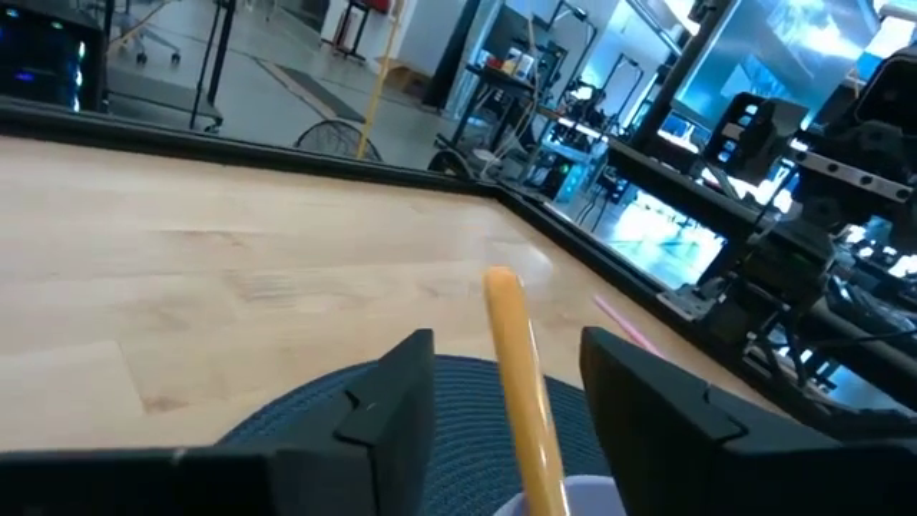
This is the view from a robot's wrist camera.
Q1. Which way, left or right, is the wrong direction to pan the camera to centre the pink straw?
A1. left

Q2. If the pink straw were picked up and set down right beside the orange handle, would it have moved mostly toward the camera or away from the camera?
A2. toward the camera

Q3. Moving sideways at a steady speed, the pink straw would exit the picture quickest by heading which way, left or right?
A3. right

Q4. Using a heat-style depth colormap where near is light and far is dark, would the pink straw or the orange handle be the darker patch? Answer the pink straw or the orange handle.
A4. the pink straw

